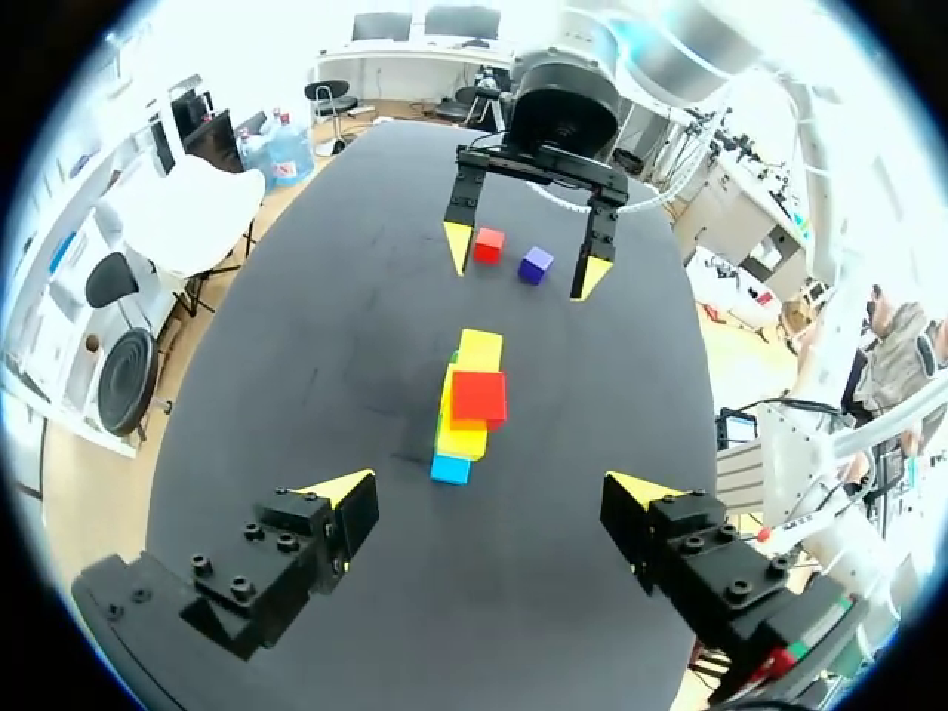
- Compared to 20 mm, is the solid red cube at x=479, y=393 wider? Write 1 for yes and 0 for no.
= 1
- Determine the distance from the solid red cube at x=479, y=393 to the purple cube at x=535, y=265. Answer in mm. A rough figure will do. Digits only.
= 228
